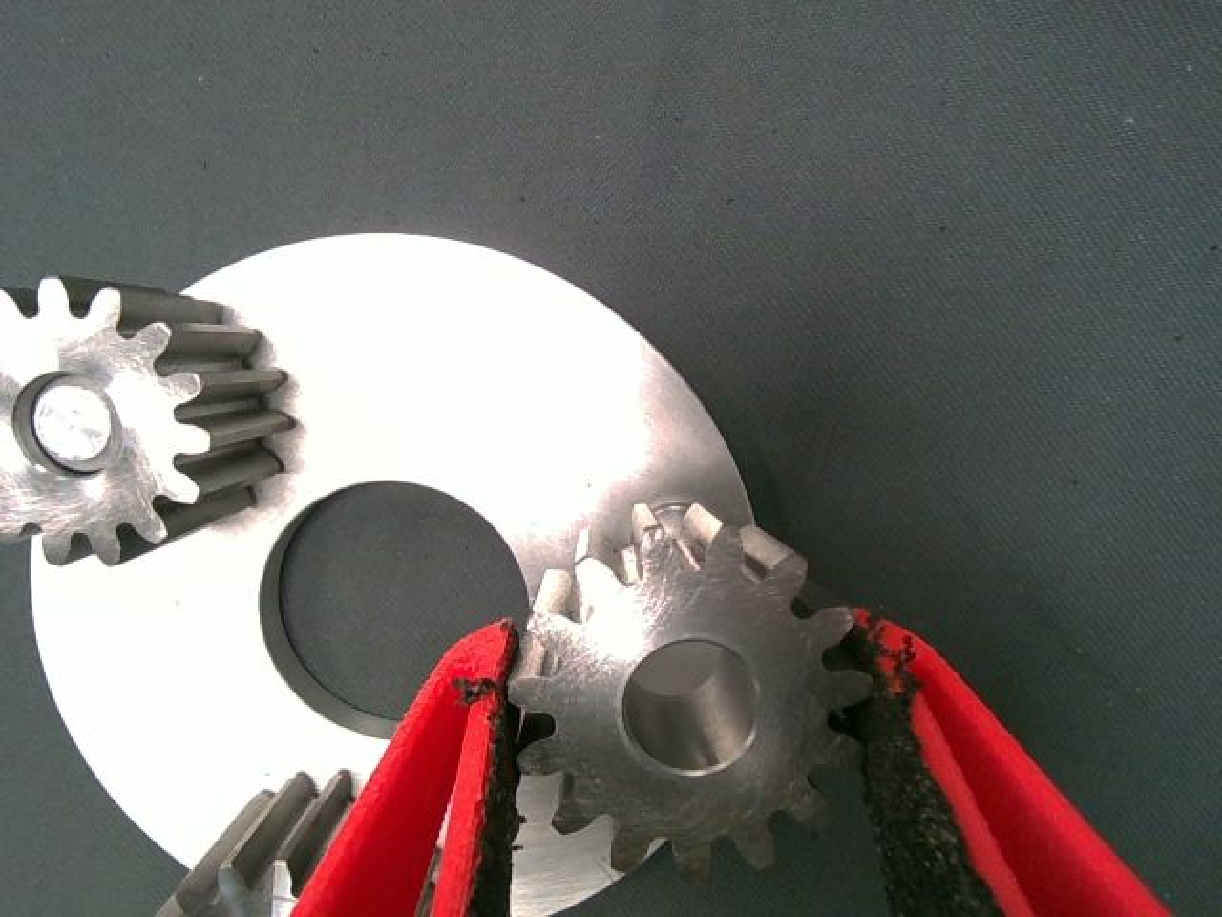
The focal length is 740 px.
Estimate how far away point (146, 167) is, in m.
0.133
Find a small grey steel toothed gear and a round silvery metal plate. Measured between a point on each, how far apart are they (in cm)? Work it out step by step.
Small grey steel toothed gear: pixel (690, 619), depth ~ 8.0 cm
Round silvery metal plate: pixel (455, 371), depth ~ 13.0 cm
Offset across the image ~ 4.9 cm
Depth offset = 13.0 - 8.0 = 5.0 cm
Total distance = sqrt(offset across the image**2 + depth offset**2) = sqrt(4.9**2 + 5.0**2) = 7.0 cm
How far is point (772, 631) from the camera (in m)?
0.081
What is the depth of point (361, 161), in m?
0.132
